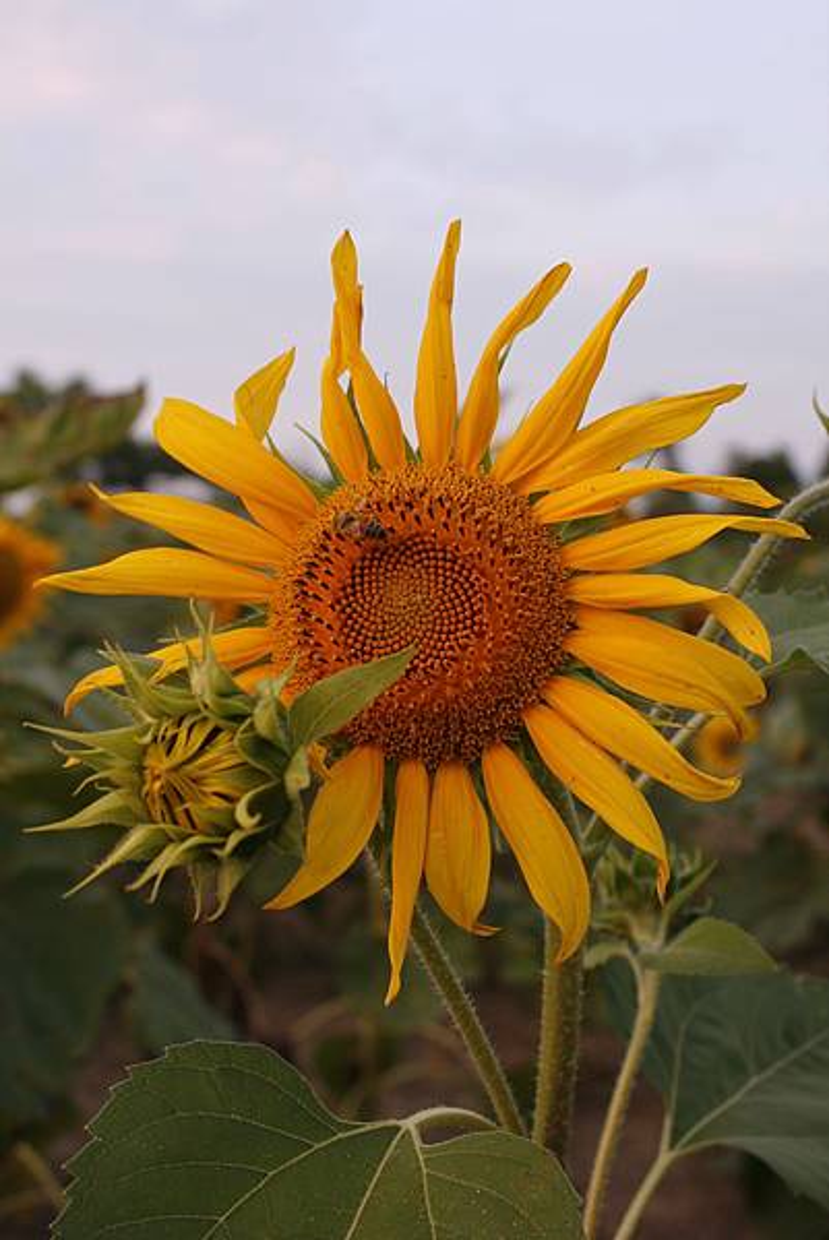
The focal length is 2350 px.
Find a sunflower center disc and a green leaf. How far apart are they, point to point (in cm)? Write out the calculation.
Sunflower center disc: pixel (428, 602), depth ≈ 64.0 cm
Green leaf: pixel (292, 1166), depth ≈ 61.6 cm
Gap in the image plane ≈ 15.3 cm
Depth gap = 64.0 - 61.6 = 2.4 cm
Straight-line distance = √(gap in the image plane² + depth gap²) = √(15.3² + 2.4²) = 15.5 cm
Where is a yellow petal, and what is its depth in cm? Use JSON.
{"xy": [406, 862], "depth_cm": 61.9}
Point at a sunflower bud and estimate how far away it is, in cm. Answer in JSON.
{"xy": [207, 769], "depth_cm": 57.9}
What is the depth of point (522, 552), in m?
0.640
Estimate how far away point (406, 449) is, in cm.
67.0
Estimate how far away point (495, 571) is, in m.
0.639
